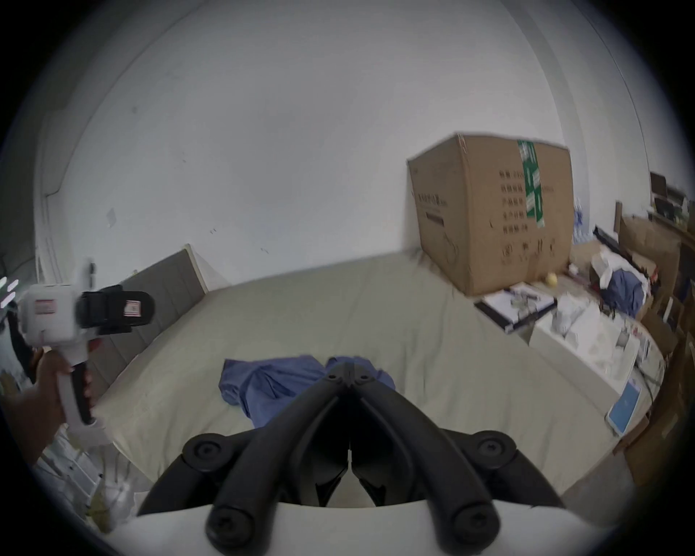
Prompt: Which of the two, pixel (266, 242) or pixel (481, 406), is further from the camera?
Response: pixel (266, 242)

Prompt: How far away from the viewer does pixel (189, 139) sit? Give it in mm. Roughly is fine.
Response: 888mm

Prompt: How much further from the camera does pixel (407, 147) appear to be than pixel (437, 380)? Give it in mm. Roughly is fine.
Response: 582mm

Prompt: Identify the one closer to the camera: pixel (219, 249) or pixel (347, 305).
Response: pixel (347, 305)

